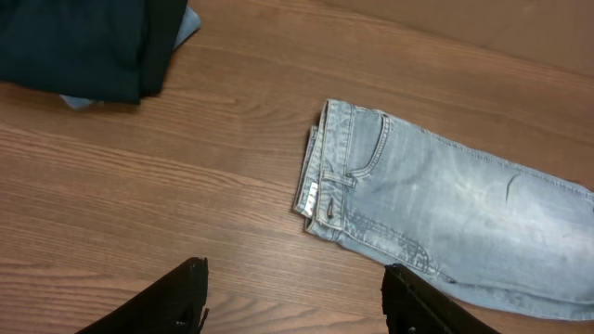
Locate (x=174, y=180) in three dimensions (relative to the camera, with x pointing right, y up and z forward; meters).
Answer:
(-0.173, -0.018, 0.421)

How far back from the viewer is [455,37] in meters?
0.611

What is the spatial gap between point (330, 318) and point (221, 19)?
1.687 ft

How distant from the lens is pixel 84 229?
0.381 m

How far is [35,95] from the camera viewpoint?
42.5cm

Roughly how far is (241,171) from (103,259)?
20.7cm

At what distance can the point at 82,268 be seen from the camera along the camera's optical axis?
1.204ft

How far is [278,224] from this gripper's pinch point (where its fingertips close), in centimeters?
33.7

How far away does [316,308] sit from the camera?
40.0 centimetres

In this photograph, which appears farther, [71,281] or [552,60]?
[552,60]

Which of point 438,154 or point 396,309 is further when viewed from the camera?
point 438,154

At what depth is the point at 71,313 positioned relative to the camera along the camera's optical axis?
35.1cm

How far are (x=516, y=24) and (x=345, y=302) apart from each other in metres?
0.594

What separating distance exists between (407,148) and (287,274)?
0.258 metres

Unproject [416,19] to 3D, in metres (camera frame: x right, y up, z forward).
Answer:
(0.232, 0.292, 0.590)

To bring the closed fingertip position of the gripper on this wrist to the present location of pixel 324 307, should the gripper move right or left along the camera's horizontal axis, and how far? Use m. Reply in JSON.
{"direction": "right", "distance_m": 0.036}

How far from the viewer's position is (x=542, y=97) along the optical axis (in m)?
0.604

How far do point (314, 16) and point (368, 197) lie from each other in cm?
36.3

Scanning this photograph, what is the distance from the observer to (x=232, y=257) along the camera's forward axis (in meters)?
0.402

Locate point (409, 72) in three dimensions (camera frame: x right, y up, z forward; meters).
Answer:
(0.210, 0.179, 0.565)

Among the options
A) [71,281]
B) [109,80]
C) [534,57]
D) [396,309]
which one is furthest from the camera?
[534,57]

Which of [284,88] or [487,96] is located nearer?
[284,88]

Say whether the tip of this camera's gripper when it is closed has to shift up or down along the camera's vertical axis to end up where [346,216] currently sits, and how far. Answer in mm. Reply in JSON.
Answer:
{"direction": "down", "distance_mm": 34}

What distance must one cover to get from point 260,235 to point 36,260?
10.69 inches

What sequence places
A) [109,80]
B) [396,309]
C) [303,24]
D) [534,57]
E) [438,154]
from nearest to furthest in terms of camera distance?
1. [396,309]
2. [109,80]
3. [438,154]
4. [303,24]
5. [534,57]

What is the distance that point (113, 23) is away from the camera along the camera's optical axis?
1.262 ft

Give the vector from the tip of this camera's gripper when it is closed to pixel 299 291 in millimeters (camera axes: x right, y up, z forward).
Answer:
(2, -132, 308)
